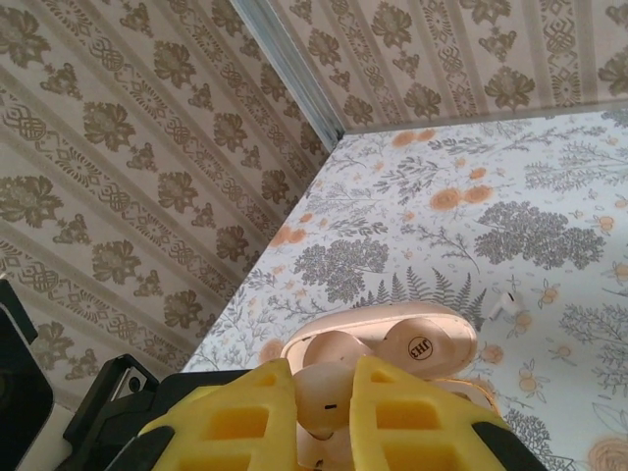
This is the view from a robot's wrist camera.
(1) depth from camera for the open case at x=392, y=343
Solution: 105 millimetres.
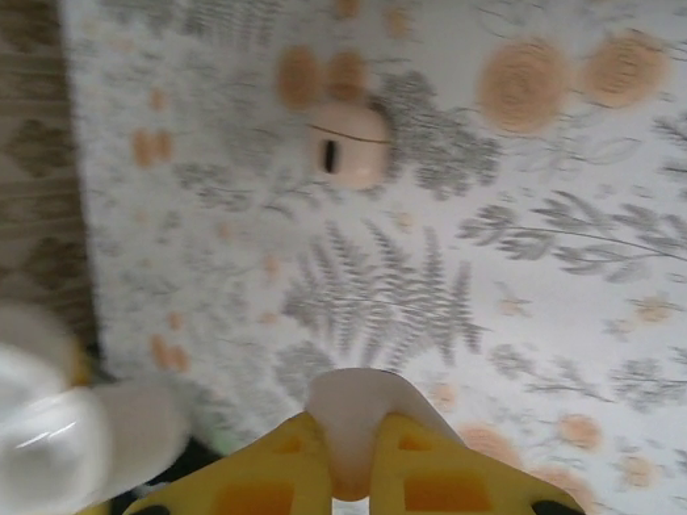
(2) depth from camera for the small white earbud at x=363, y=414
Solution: 90 millimetres.
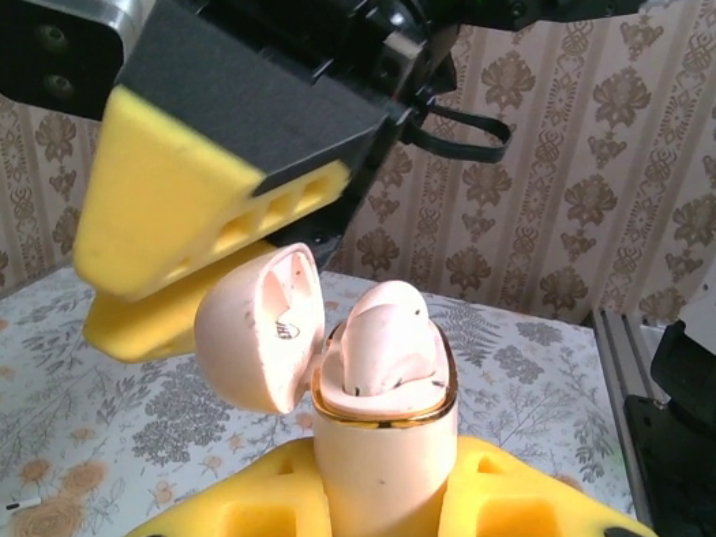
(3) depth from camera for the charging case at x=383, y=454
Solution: 70 millimetres.
